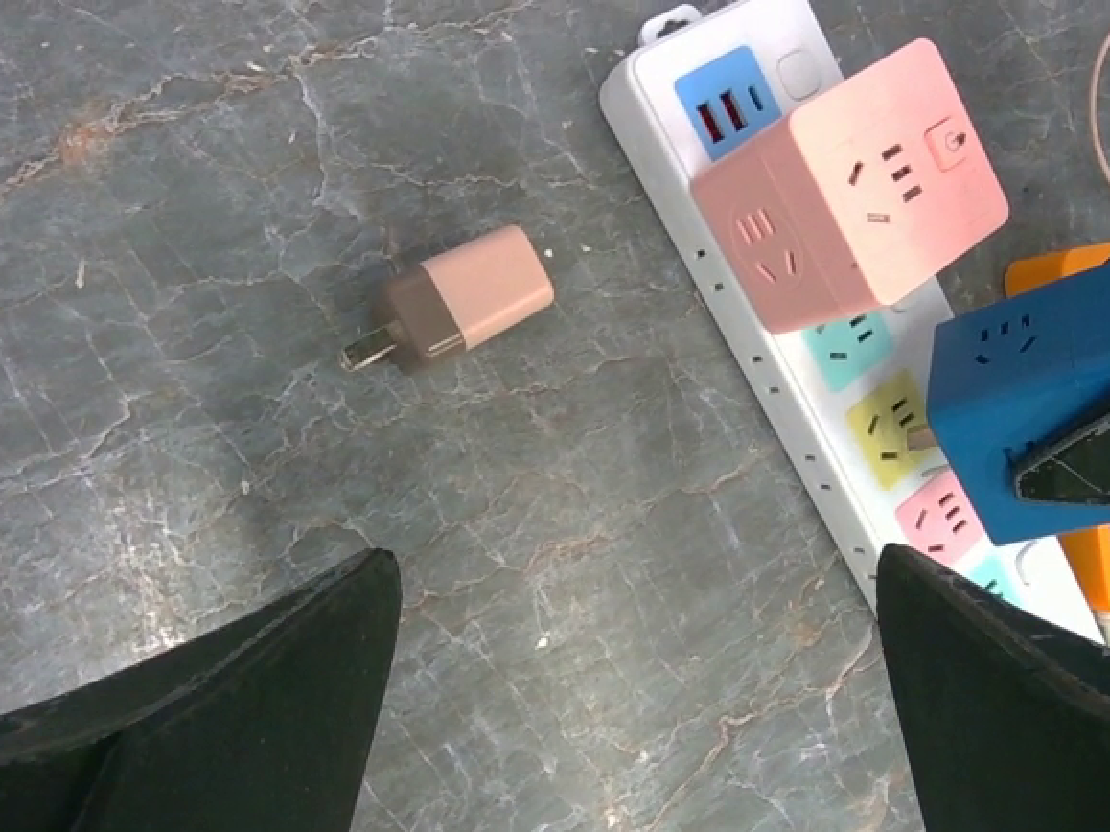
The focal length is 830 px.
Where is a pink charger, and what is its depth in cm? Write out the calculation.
Pixel: (855, 196)
Edge pixels: (733, 268), (974, 132)
Size in the image = √((974 - 733)² + (268 - 132)²) = 277 px
Physical size ≈ 7.9 cm
Distance = focal length · physical size / size in the image = 830 · 7.9 / 277 = 23.7 cm
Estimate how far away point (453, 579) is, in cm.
27.1
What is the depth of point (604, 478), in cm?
29.1
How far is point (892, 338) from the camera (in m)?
0.304
